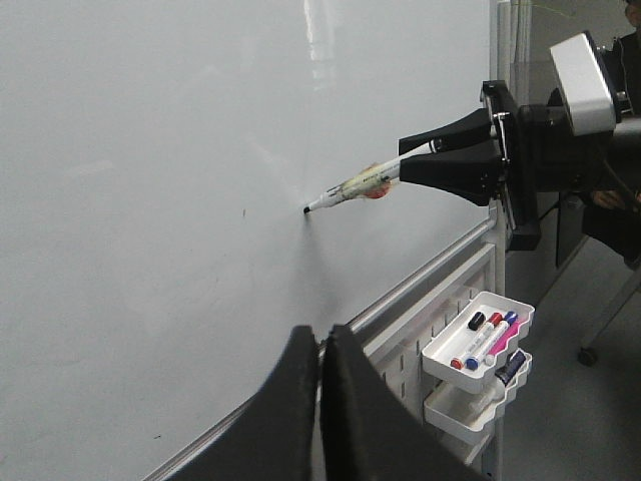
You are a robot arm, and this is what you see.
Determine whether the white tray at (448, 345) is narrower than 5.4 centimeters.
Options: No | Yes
No
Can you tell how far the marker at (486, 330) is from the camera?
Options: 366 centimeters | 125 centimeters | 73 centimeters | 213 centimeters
73 centimeters
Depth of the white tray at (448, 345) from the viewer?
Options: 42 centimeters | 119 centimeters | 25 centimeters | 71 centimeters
71 centimeters
